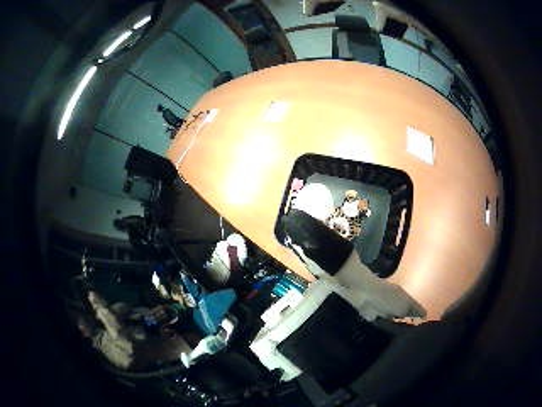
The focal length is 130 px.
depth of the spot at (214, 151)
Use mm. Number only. 872
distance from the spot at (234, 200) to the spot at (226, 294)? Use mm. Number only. 456
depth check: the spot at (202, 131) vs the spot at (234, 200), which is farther spot at (202, 131)
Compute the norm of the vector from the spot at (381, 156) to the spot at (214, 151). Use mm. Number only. 1000
